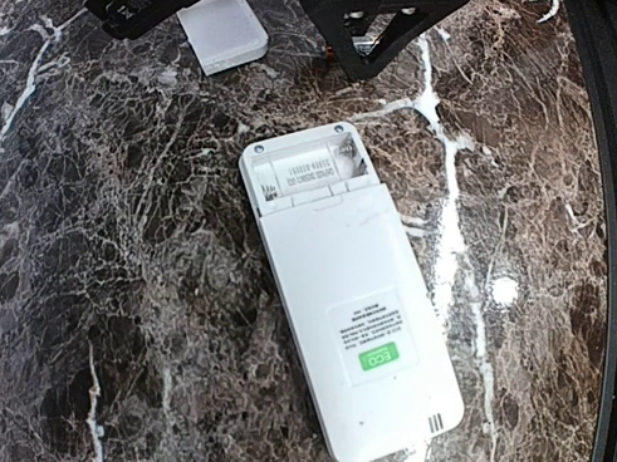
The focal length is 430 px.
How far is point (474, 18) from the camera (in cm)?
21.0
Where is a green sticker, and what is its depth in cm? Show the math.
Pixel: (372, 359)
Edge pixels: (360, 364), (397, 350)
Span in pixels = √((397 - 360)² + (364 - 350)²) = 40 px
Actual span ≈ 1.5 cm
Distance = focal length × actual span / span in pixels = 430 × 1.5 / 40 = 16.1 cm
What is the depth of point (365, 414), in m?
0.148
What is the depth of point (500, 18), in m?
0.211
